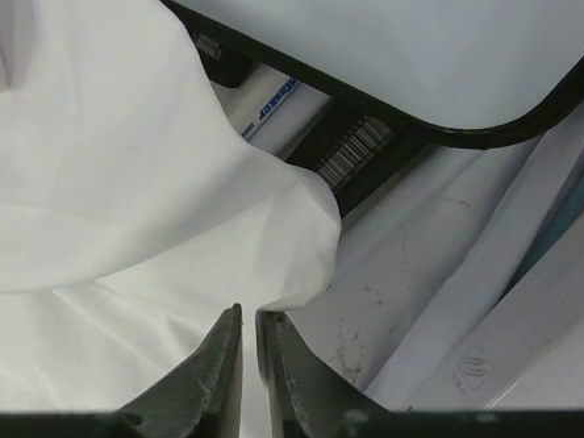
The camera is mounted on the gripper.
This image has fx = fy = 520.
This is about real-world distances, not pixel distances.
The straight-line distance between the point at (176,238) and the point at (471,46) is 101 mm.
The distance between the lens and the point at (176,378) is 93 mm.
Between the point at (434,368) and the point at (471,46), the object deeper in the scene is the point at (434,368).
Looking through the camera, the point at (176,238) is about 163 mm away.
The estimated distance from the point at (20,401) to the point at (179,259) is 130 mm.
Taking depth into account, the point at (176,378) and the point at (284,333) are 36 mm apart.
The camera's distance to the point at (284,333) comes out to 123 mm.
